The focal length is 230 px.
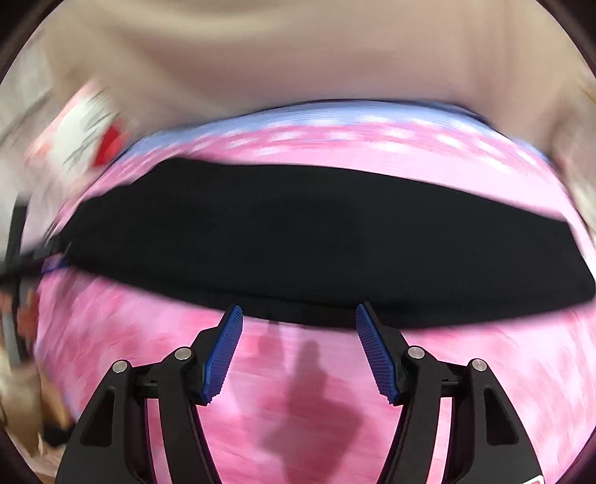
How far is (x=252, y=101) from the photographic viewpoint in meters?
0.444

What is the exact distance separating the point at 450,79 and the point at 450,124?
0.333 feet

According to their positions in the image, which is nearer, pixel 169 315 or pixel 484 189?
pixel 169 315

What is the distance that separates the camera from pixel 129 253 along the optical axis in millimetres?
241

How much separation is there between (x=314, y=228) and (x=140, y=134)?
0.758m

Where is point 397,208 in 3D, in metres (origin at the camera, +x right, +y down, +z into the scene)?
(0.101, -0.044, 0.221)

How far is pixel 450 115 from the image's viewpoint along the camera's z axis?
36.3 cm

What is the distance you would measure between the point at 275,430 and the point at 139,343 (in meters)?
0.149

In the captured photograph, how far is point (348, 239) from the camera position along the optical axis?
0.206 m

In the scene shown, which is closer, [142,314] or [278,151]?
[142,314]

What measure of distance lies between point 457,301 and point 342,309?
98 millimetres

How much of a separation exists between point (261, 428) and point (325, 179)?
0.257 m

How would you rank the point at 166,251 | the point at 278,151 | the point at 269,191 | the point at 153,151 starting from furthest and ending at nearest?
1. the point at 153,151
2. the point at 278,151
3. the point at 269,191
4. the point at 166,251

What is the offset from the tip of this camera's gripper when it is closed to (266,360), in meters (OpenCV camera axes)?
(-0.025, 0.043, 0.024)

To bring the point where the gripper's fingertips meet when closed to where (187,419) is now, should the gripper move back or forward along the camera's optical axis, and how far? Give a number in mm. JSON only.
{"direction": "back", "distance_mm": 84}

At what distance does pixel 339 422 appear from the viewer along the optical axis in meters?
0.118

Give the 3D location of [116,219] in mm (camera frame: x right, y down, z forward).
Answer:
(-308, -52, 296)

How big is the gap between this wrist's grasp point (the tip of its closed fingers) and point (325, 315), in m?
0.046

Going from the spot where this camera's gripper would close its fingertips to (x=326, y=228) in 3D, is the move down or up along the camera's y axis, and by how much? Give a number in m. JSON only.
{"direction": "up", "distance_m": 0.058}

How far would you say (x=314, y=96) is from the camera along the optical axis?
416 mm

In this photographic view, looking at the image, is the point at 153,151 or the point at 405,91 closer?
the point at 405,91

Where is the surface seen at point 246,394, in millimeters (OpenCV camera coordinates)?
(-38, 102, 138)

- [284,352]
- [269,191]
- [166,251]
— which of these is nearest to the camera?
[284,352]

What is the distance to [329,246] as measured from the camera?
0.205 metres

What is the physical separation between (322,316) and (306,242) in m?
0.072

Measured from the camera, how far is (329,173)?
269mm

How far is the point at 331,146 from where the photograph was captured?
0.332 m
